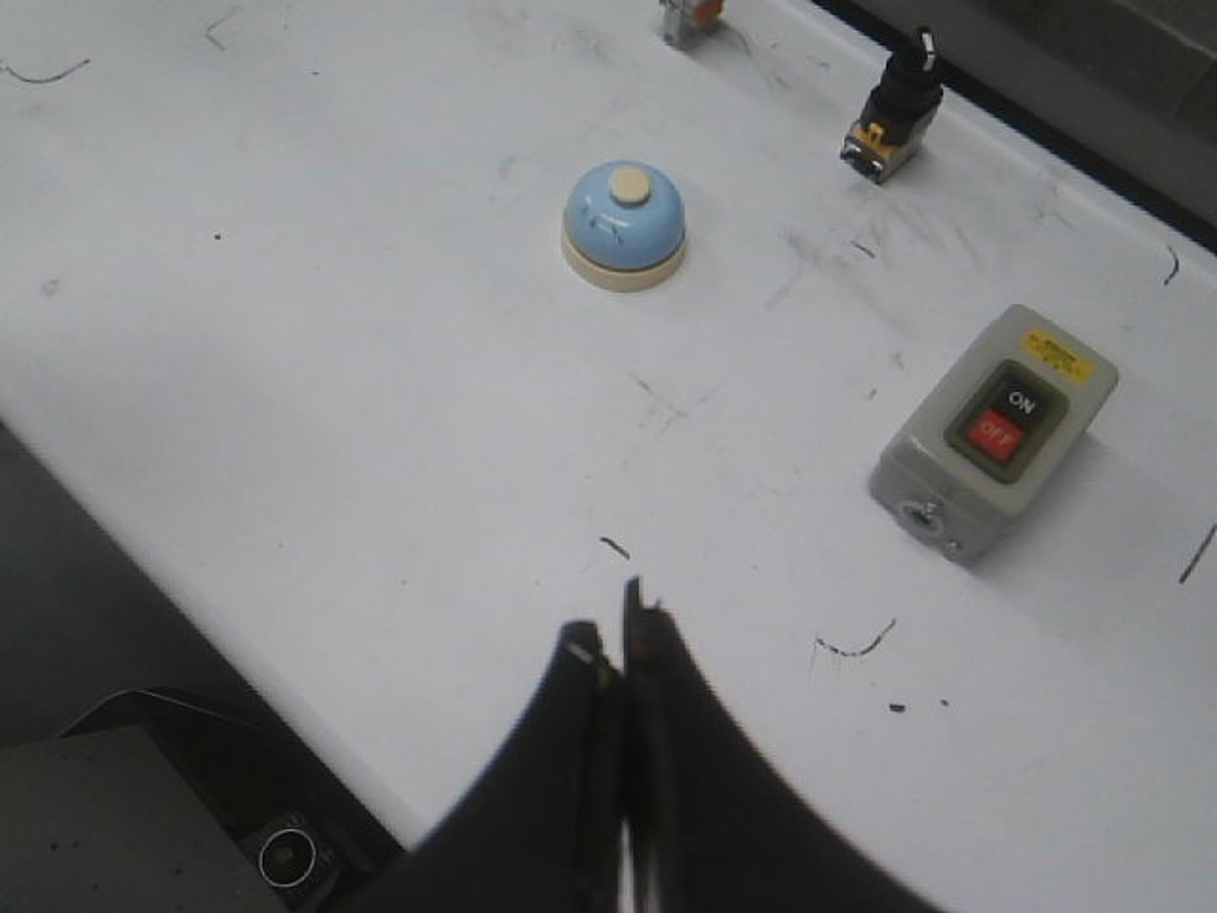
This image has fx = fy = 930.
> So how far away from us is the grey switch box at (999, 423) in this picture?
a: 22.5 centimetres b: 13.4 centimetres c: 8.0 centimetres d: 37.8 centimetres
d
> Length of the grey switch box at (999, 423) (longest side)?
a: 20.2 centimetres b: 3.0 centimetres c: 5.7 centimetres d: 10.7 centimetres
d
